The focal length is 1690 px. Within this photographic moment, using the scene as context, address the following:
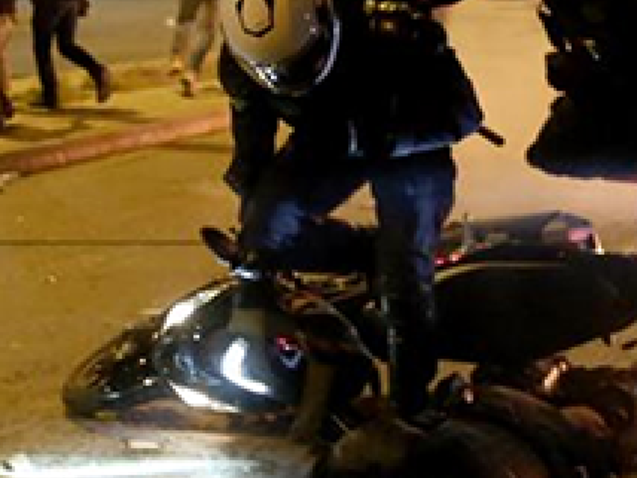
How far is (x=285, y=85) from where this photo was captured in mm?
4616

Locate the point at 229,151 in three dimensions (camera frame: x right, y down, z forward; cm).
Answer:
(-64, -64, 1256)

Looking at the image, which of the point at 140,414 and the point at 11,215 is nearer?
the point at 140,414

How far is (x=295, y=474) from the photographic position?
16.8 feet

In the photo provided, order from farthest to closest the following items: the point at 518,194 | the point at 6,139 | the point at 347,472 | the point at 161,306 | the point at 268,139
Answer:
1. the point at 6,139
2. the point at 518,194
3. the point at 161,306
4. the point at 268,139
5. the point at 347,472

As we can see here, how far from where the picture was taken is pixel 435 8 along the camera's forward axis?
5.14 meters

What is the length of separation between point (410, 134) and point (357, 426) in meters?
0.82

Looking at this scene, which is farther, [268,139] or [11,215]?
[11,215]

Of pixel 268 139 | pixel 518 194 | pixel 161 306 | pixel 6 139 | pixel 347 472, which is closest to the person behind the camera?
pixel 347 472

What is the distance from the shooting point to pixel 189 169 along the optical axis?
11.7 meters

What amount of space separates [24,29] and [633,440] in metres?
21.4

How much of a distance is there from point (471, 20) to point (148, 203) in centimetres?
1570

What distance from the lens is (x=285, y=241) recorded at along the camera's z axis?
496cm

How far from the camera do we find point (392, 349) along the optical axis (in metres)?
4.86

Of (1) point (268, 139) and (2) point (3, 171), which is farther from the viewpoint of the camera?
(2) point (3, 171)

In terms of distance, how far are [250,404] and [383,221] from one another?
84cm

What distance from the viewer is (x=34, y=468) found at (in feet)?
17.5

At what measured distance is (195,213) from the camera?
9.90m

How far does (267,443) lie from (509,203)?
4314 mm

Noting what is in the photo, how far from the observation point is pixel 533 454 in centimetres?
418

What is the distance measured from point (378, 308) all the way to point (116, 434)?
3.34 feet

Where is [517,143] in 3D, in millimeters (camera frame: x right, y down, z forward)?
(1403, -673, 11956)

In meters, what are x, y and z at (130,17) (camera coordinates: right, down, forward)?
(-3.11, -3.70, 28.75)
